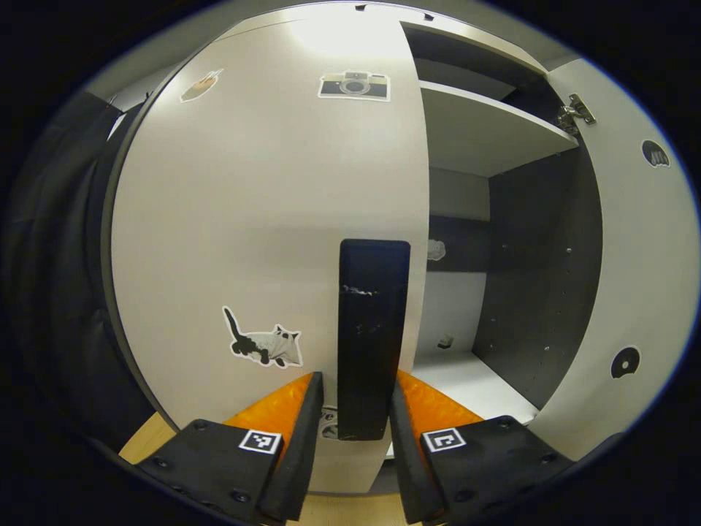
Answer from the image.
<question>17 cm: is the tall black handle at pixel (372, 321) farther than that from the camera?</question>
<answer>No.</answer>
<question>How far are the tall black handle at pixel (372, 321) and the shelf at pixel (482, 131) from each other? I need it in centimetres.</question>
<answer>29.3 cm.</answer>
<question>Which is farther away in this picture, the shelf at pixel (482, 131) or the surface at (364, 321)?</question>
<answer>The shelf at pixel (482, 131).</answer>
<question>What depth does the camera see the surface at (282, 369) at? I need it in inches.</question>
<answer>5.3 in.</answer>
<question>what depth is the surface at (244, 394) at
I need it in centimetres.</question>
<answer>13.9 cm.</answer>
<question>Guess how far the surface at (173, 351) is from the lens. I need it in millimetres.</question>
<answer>134 mm.</answer>
